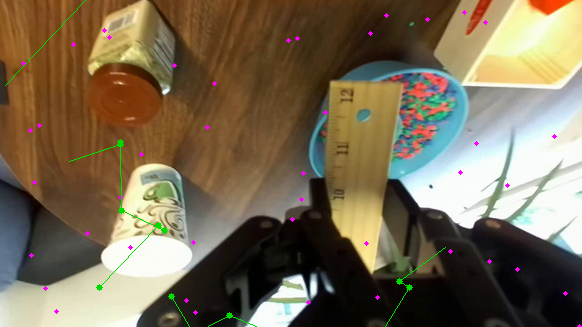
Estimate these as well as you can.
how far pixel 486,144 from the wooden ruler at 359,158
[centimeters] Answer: ~47.5 cm
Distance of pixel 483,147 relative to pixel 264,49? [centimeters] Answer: ~40.7 cm
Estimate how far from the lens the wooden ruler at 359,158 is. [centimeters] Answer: Close to 15.5 cm.
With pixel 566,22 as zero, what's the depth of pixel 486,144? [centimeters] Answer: Roughly 17.7 cm farther from the camera.
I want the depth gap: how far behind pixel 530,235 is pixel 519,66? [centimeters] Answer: 26.9 cm more distance.
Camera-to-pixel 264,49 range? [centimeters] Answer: Approximately 33.0 cm.
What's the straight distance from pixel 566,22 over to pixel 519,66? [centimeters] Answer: 5.8 cm or so.
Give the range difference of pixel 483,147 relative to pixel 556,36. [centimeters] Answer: Pixel 483,147 is farther by 17.2 cm.
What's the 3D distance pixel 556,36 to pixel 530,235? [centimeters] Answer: Just about 37.2 cm.
